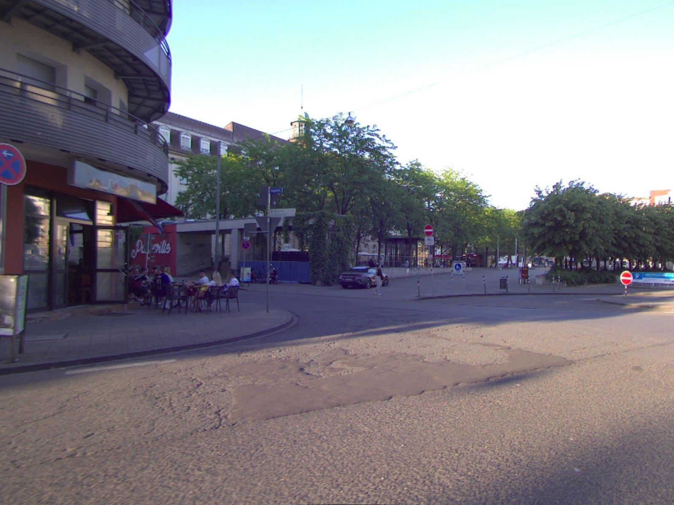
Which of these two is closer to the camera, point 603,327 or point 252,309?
point 603,327

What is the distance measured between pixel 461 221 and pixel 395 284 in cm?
2974

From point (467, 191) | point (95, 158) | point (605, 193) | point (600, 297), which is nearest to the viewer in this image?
point (95, 158)

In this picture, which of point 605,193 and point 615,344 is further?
point 605,193

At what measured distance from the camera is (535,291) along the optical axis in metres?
22.0

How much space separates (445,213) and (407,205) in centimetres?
1197

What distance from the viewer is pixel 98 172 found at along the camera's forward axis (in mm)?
10780

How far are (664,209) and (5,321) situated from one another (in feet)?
165

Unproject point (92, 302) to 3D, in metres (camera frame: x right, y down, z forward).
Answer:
(-6.76, 1.35, 11.74)

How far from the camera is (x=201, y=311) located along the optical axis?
461 inches

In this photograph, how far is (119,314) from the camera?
10.6 meters

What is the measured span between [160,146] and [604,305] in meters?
17.1

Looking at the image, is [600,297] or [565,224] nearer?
[600,297]

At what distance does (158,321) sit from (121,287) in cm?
354

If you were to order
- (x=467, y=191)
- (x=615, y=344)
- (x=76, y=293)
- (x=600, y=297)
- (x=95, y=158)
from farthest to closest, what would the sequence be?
(x=467, y=191) → (x=600, y=297) → (x=76, y=293) → (x=95, y=158) → (x=615, y=344)

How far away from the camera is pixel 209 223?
37097mm

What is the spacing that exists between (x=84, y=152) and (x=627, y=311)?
53.6ft

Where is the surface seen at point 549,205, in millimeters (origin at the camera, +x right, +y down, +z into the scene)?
(14954, -3144, 28681)

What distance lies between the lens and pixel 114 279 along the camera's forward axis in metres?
12.5

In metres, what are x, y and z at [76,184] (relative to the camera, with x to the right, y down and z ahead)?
(-6.95, -1.73, 11.35)

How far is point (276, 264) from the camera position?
3194 cm

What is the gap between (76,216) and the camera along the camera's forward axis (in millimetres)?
11759

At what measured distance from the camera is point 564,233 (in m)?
27.9
